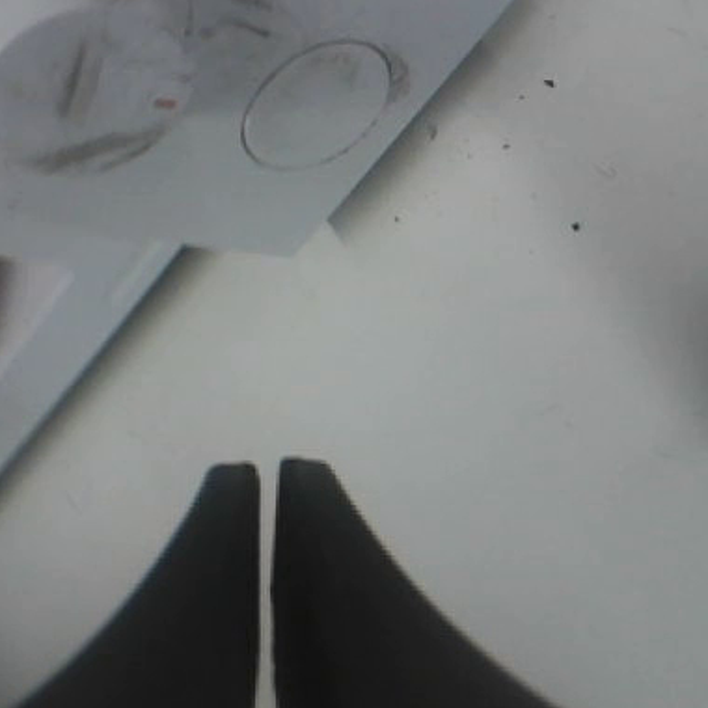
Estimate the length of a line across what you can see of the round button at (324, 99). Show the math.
Physical span ≈ 3.4 cm
Opposite edges: (261, 163), (373, 51)
Apparent span = sqrt((373 - 261)^2 + (163 - 51)^2) = 158 px
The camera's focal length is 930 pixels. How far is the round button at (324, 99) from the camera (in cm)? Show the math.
Distance from the camera = focal length * physical span / apparent span = 930 * 3.4 / 158 = 20.0 cm
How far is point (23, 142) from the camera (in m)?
0.15
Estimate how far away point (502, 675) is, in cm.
7.3
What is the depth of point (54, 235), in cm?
19.8
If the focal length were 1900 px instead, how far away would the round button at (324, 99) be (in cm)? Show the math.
Distance from the camera = focal length * physical span / apparent span = 1900 * 3.4 / 158 = 40.9 cm
